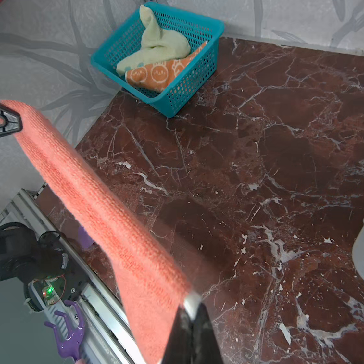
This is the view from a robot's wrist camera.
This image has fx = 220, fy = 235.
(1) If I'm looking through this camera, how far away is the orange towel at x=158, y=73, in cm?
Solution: Somewhere near 63.7 cm.
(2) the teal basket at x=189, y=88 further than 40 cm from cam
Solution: Yes.
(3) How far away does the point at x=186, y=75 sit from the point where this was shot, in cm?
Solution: It's about 51.4 cm away.
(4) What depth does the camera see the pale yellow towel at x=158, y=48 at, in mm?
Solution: The camera is 668 mm from the pale yellow towel at x=158, y=48.
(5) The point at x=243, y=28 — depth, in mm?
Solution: I'd estimate 655 mm.
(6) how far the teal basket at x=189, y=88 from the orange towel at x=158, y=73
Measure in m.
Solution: Estimated: 0.119 m.
